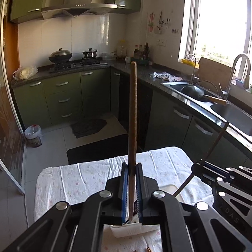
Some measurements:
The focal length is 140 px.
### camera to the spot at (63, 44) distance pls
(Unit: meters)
Looking through the camera, the spot at (63, 44) is about 1.6m away.

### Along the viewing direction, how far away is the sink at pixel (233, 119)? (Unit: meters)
The depth of the sink at pixel (233, 119) is 0.8m.

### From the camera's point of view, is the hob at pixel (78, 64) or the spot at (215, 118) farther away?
Of the spot at (215, 118) and the hob at pixel (78, 64), the camera is farther from the hob at pixel (78, 64).

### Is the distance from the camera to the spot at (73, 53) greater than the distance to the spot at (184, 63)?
yes

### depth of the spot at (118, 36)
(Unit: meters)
Measured from the camera, the spot at (118, 36) is 2.0m away.

